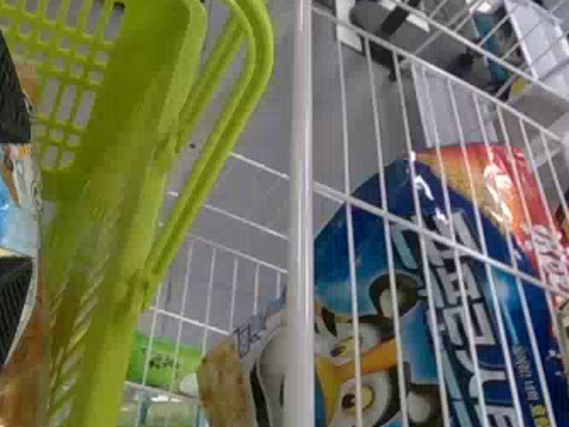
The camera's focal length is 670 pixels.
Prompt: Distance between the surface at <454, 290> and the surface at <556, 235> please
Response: Somewhere around 0.09 m.

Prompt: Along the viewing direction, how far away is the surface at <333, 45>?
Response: It's roughly 2.44 m from the lens.

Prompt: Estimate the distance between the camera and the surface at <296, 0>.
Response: The camera is 0.43 m from the surface at <296, 0>.

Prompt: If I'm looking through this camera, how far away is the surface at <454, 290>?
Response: Depth: 0.42 m.

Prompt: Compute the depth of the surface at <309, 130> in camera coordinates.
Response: Roughly 0.35 m from the viewpoint.

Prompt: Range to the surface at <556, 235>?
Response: The surface at <556, 235> sits about 0.46 m away.

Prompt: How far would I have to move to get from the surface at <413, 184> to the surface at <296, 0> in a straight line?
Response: About 0.15 m apart.

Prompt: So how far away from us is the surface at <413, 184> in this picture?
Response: Maybe 0.46 m.

